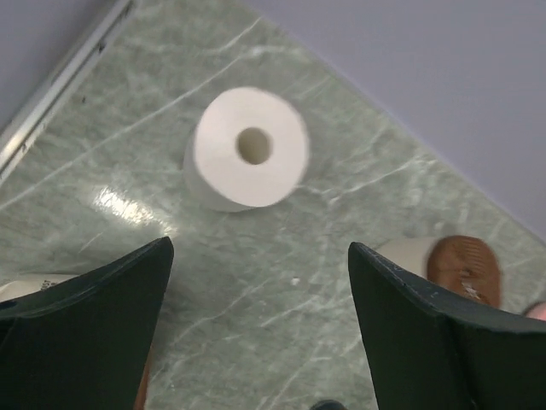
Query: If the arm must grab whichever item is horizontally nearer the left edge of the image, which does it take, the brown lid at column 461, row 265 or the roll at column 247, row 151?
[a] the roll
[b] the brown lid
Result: [a] the roll
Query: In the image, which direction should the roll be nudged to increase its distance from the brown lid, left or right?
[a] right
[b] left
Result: [b] left
